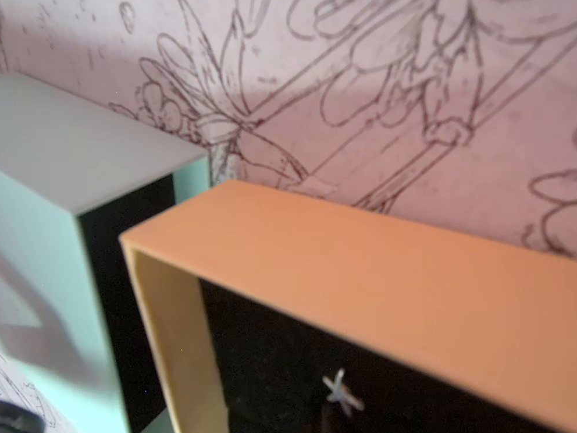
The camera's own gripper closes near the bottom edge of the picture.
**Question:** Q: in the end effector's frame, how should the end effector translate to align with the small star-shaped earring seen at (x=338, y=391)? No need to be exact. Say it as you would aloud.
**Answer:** Right by zero centimetres, up by two centimetres

